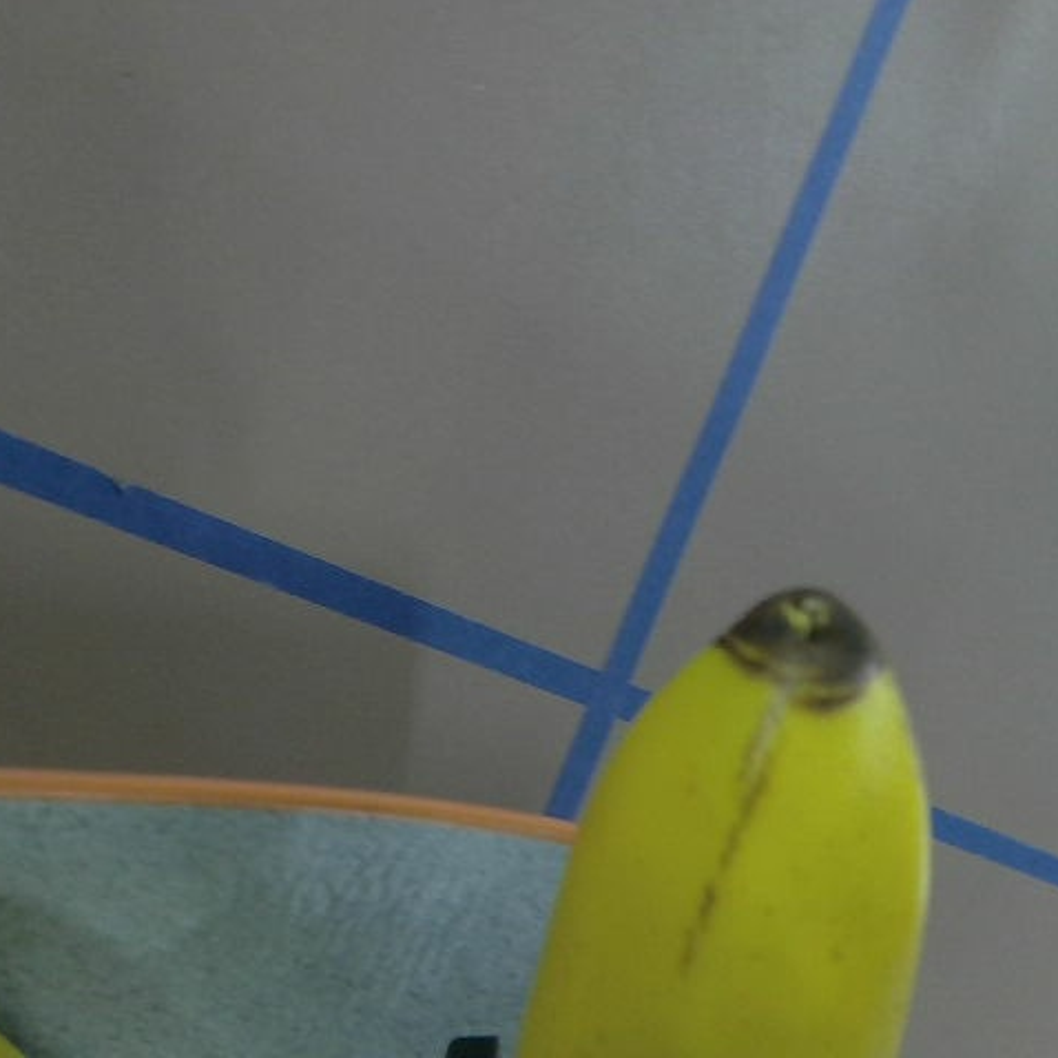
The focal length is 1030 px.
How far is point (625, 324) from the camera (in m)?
0.27
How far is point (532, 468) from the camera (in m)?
0.27
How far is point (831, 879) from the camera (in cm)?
13.2
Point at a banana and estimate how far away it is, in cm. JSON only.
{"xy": [742, 904], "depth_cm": 13.0}
